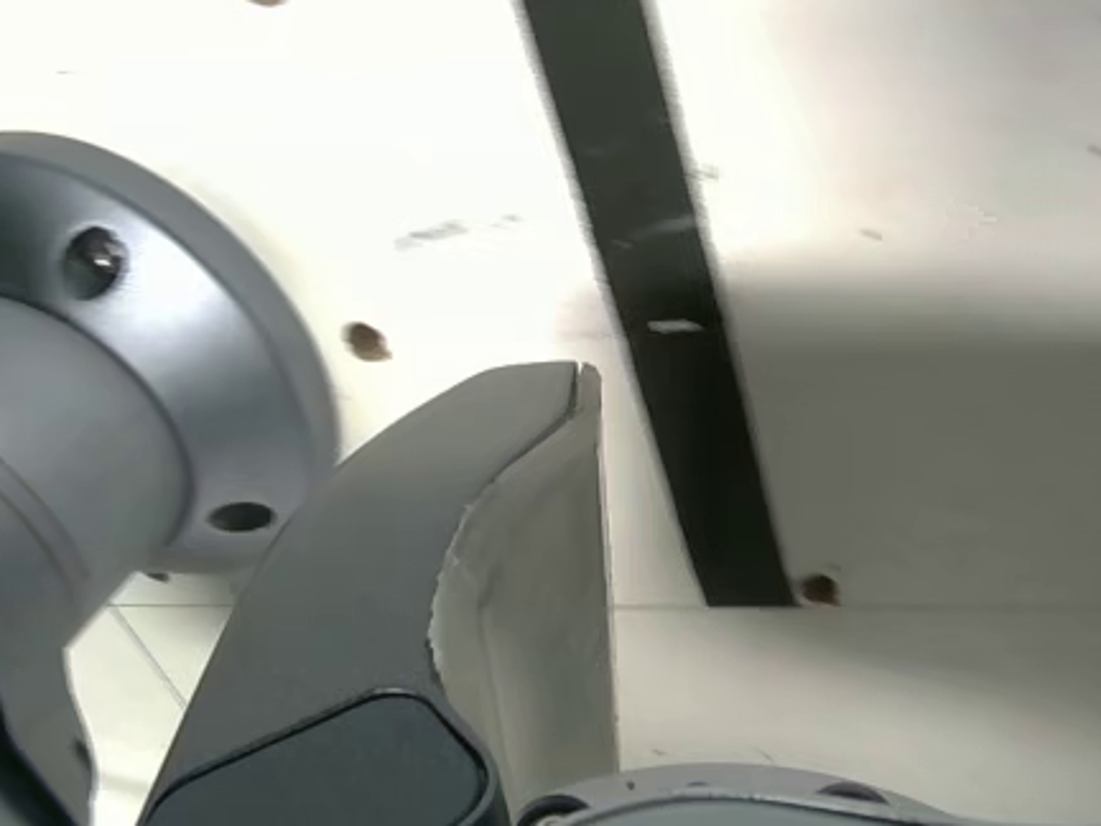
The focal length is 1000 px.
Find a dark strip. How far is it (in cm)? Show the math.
Location: (638, 233)
Edge pixels: (592, 242), (696, 210)
Apparent size = sqrt((696 - 592)^2 + (242 - 210)^2) = 109 px
Real size: about 1.9 cm
Distance = focal length * real size / apparent size = 1000 * 1.9 / 109 = 17.4 cm
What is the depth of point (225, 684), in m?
0.077
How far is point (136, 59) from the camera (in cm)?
17.1
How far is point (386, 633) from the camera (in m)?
0.079
